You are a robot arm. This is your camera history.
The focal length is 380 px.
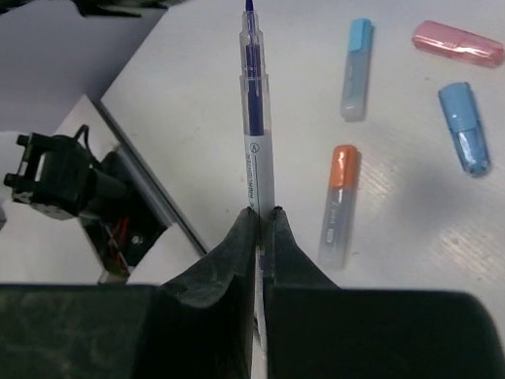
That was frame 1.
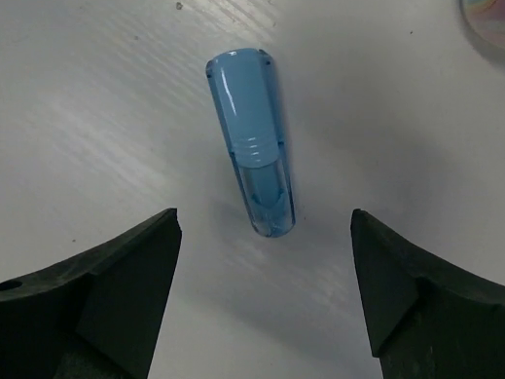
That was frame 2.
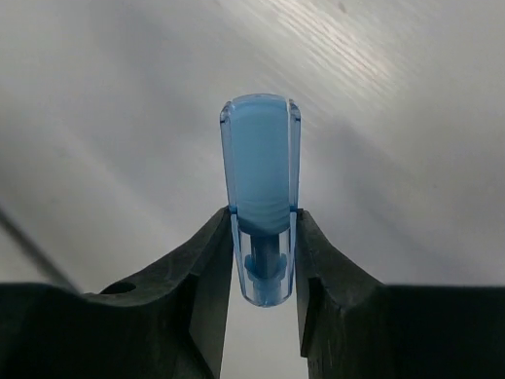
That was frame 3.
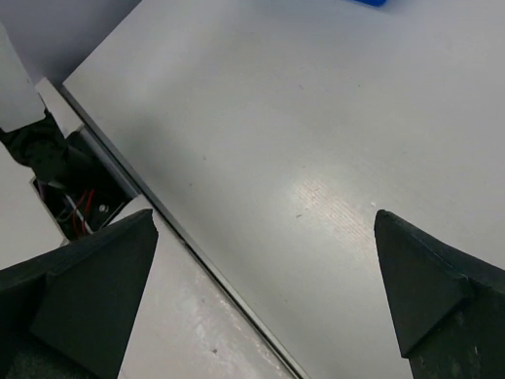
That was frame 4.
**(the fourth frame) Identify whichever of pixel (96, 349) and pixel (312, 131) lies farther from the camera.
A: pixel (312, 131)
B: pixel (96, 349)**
A

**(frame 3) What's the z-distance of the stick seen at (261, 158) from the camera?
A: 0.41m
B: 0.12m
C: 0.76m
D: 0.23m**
B

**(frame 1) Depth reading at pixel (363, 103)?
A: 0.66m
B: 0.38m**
B

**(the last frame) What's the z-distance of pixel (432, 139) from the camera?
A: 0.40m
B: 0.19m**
A

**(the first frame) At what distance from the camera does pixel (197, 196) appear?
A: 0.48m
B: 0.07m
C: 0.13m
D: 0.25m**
A

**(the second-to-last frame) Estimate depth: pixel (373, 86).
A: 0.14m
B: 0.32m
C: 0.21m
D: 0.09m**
C

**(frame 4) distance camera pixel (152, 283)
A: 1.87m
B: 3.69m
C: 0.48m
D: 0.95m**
C

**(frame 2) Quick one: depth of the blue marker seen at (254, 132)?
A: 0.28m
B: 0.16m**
B

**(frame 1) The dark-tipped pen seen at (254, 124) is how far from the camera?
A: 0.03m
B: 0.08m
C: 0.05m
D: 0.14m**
D

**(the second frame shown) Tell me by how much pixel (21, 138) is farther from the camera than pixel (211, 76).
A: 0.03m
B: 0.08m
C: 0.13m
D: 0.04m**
A

